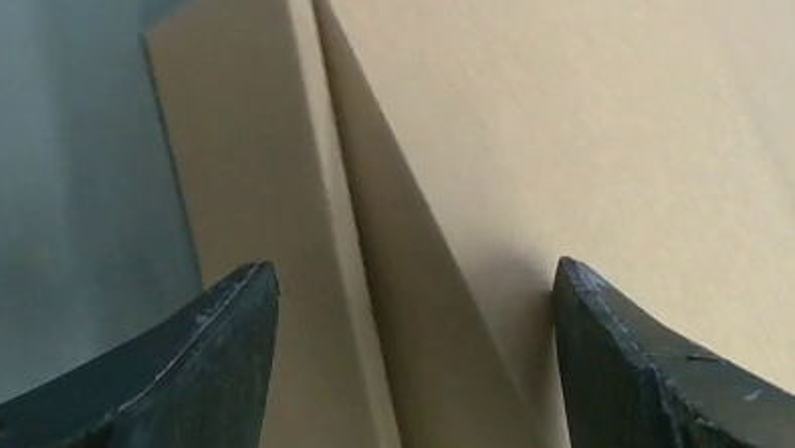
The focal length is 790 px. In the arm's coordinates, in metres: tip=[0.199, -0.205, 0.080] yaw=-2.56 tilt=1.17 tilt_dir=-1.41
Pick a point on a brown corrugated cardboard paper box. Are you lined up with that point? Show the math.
Brown corrugated cardboard paper box: at (410, 122)
Spot straight below the gripper: (410, 280)
Gap right in the picture ~ -0.005 m
Gap up in the picture ~ 0.029 m
Picture right, in the arm's axes = (cos(yaw), sin(yaw)) = (cos(-2.56), sin(-2.56)) = (-0.836, -0.549)
Picture up, in the arm's axes = (-sin(yaw), cos(yaw)) = (0.549, -0.836)
Move = gap right * picture right + gap up * picture up = -0.005 * (-0.836, -0.549) + 0.029 * (0.549, -0.836) = (0.020, -0.021) m
Goal = tip + move = (0.199, -0.205) + (0.020, -0.021) = (0.219, -0.226) m
Distance to move = sqrt(0.020**2 + (-0.021)**2) = 0.029 m
Lined up (within 0.02 m)? 0.029 >= 0.02, so no
